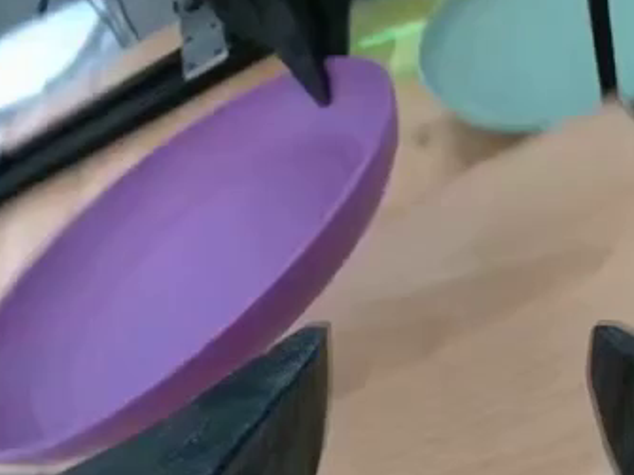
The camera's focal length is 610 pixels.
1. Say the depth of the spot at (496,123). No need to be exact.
About 378 millimetres.
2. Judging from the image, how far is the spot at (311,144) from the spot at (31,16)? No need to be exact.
3772 millimetres
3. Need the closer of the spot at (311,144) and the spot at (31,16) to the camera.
The spot at (311,144) is closest.
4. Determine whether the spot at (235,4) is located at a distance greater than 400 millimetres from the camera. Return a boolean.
false
